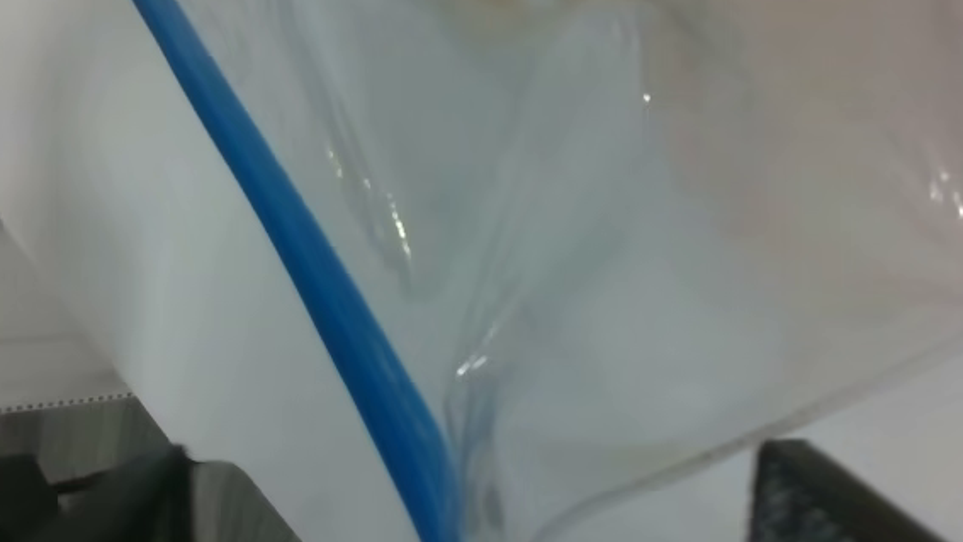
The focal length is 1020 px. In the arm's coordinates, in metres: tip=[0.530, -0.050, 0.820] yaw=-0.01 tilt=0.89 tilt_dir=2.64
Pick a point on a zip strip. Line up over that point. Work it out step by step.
Zip strip: at (318, 281)
Where the gripper would land: (910, 400)
Error right in the picture: about -0.199 m
Error up in the picture: about 0.017 m
Picture right, in the arm's axes = (cos(yaw), sin(yaw)) = (cos(-0.01), sin(-0.01)) = (1.000, -0.010)
Picture up, in the arm's axes = (-sin(yaw), cos(yaw)) = (0.010, 1.000)
Move = error right * picture right + error up * picture up = -0.199 * (1.000, -0.010) + 0.017 * (0.010, 1.000) = (-0.199, 0.019) m
New position = tip + move = (0.530, -0.050) + (-0.199, 0.019) = (0.331, -0.031) m
Length of the move = sqrt((-0.199)^2 + 0.019^2) = 0.200 m
Lined up before the move (within 0.02 m)? 0.200 >= 0.02, so no
